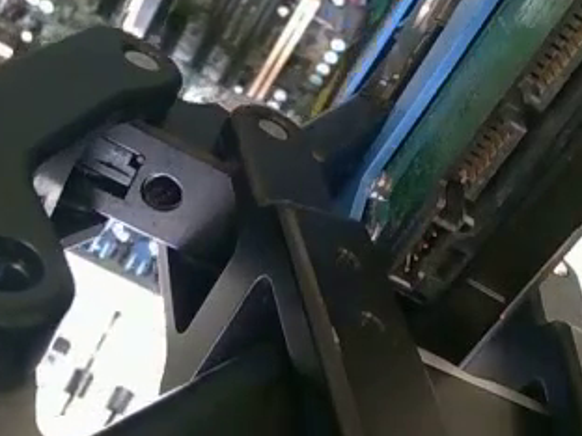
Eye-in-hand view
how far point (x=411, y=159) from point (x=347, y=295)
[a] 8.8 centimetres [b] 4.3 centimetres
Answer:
b
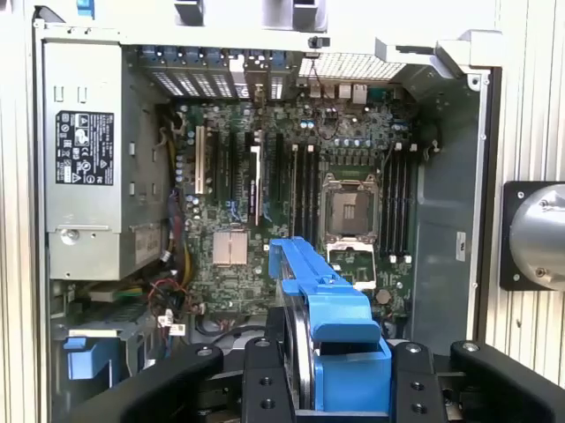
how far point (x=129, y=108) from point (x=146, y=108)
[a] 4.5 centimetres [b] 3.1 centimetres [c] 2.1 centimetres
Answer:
a
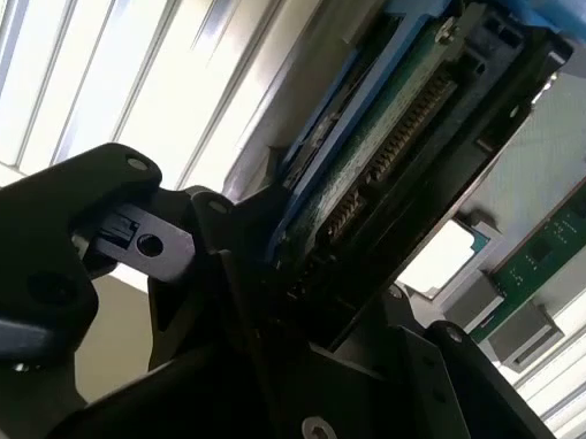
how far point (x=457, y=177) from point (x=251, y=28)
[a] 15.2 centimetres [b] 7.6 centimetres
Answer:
a
